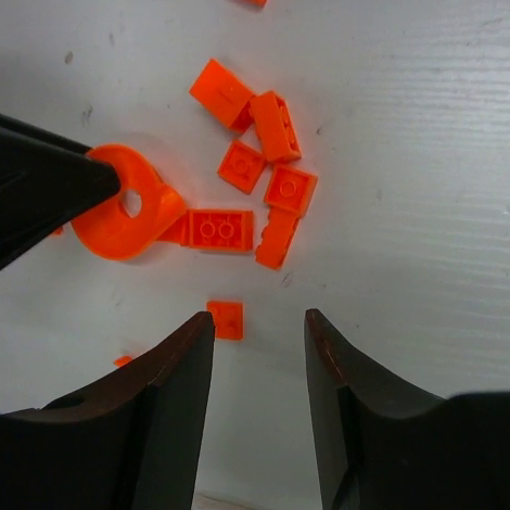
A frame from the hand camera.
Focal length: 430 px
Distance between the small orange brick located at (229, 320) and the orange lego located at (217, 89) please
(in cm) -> That's roughly 9.4 centimeters.
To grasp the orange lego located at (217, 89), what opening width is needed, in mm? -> Around 16 millimeters across.
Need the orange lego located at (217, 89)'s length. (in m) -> Roughly 0.026 meters.
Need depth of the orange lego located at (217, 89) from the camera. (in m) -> It's 0.160 meters away.
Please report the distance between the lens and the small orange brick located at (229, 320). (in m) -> About 0.186 meters.
